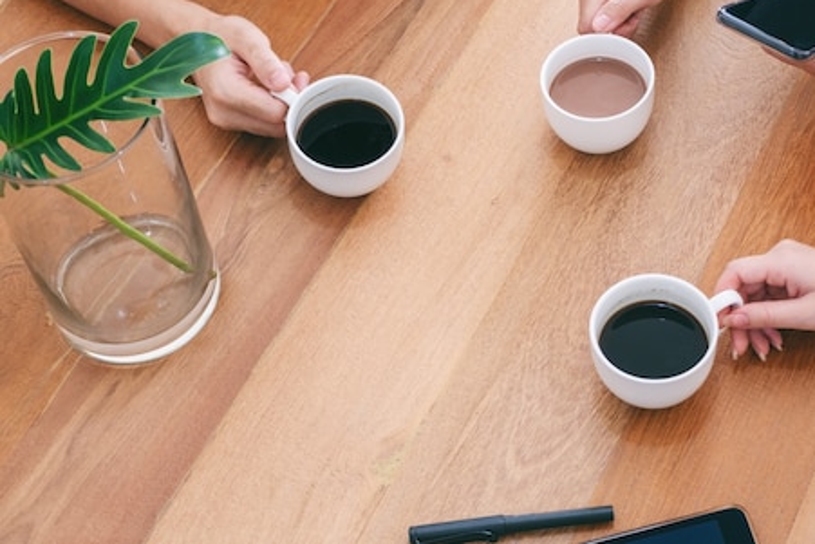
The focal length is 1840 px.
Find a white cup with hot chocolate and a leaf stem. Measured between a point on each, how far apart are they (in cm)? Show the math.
White cup with hot chocolate: pixel (599, 91), depth ≈ 142.0 cm
Leaf stem: pixel (127, 228), depth ≈ 126.6 cm
Difference across the image ≈ 34.2 cm
Depth difference = 142.0 - 126.6 = 15.4 cm
Total distance = √(difference across the image² + depth difference²) = √(34.2² + 15.4²) = 37.5 cm
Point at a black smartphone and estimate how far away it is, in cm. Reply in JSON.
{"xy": [799, 18], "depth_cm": 141.1}
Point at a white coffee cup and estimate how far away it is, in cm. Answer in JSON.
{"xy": [676, 300], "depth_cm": 130.3}
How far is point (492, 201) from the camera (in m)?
1.380
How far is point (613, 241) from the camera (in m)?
1.359
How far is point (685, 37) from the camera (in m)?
1.468
